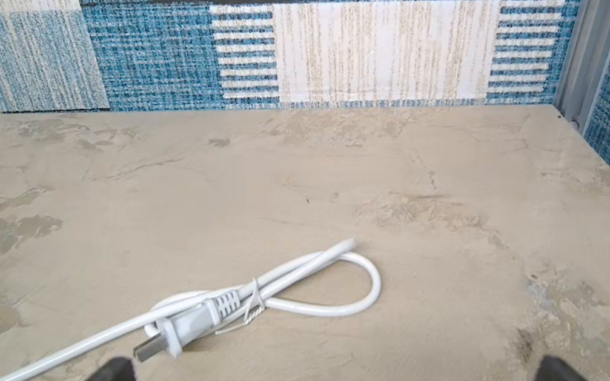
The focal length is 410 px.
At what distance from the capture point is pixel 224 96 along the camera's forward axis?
506mm

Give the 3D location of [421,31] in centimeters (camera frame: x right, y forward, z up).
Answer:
(13.4, 44.6, 17.1)

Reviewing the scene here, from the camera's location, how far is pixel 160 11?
17.90 inches

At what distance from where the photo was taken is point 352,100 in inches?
19.61

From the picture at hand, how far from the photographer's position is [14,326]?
0.273 meters

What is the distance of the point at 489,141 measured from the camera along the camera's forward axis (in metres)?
0.398

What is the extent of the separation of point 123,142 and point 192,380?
27.7 centimetres

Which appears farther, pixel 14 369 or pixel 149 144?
pixel 149 144

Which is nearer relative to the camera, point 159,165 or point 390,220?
point 390,220

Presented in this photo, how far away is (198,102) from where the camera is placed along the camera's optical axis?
0.513 meters

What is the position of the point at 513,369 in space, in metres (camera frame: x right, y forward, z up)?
(0.116, 0.225, -0.092)

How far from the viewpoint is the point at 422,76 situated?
474 millimetres

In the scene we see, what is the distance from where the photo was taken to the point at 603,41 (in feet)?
1.321

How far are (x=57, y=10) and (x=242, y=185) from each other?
29.9 centimetres

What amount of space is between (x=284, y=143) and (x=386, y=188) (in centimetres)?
12.0

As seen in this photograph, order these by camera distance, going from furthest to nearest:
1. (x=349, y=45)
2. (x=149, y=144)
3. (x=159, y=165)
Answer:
(x=349, y=45), (x=149, y=144), (x=159, y=165)

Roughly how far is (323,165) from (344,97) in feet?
0.478

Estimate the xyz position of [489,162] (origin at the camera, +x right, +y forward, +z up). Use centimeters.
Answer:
(17.4, 37.1, 2.5)

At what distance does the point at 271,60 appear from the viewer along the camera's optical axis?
0.478 m

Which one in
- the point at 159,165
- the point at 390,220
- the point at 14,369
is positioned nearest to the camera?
the point at 14,369

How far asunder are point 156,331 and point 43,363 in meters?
0.057

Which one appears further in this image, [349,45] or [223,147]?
[349,45]

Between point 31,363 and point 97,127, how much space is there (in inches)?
10.75
